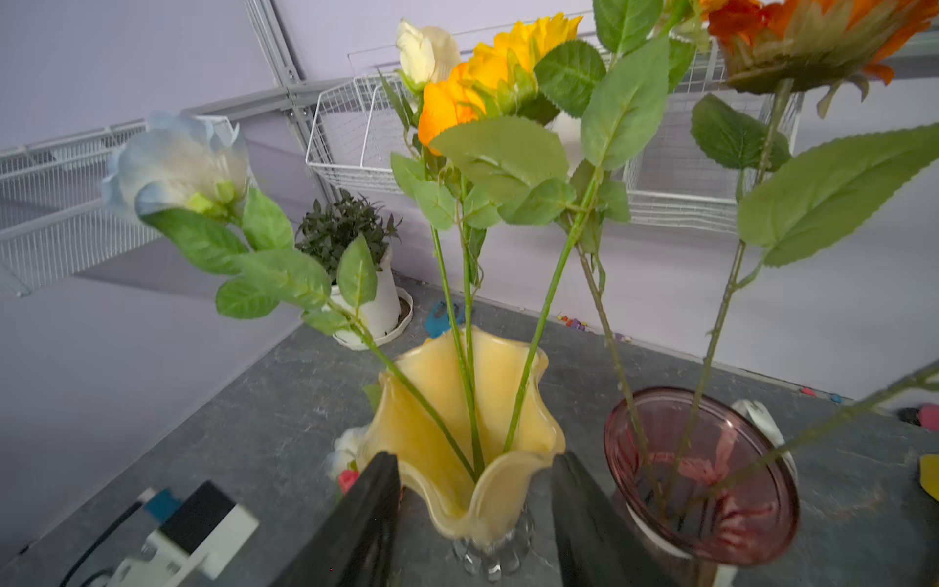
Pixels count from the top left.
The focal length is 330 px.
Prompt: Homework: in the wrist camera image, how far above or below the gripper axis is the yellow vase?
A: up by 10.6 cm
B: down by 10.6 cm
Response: B

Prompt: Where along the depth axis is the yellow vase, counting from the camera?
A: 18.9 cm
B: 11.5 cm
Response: A

